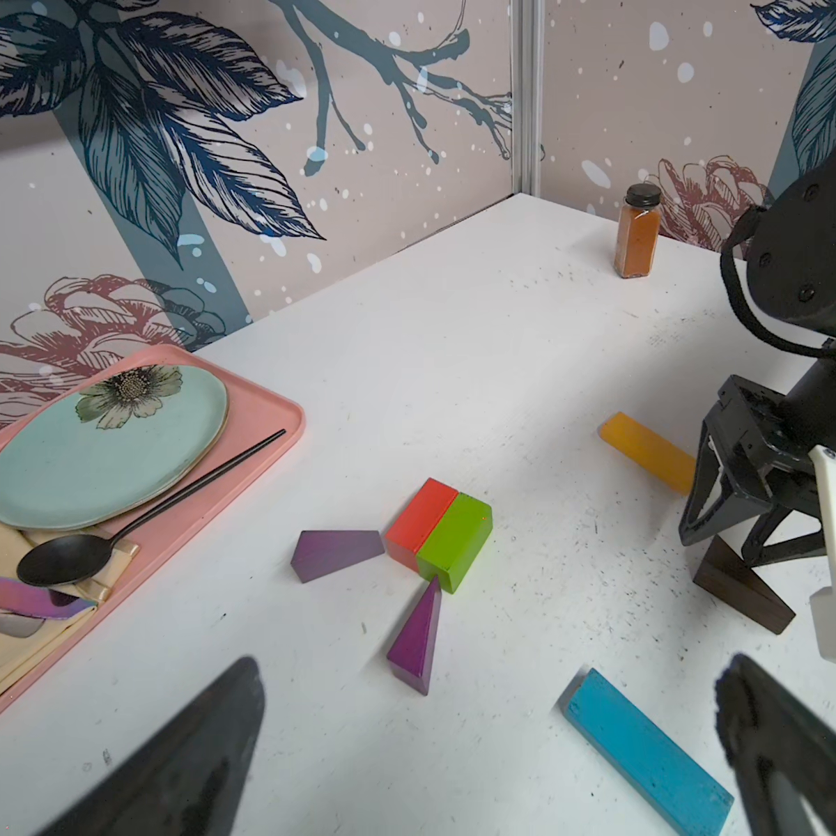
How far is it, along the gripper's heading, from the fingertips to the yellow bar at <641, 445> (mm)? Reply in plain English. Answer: That'd be 300 millimetres.
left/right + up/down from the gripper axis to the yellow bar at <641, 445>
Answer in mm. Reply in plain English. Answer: Move 138 millimetres right and 130 millimetres down.
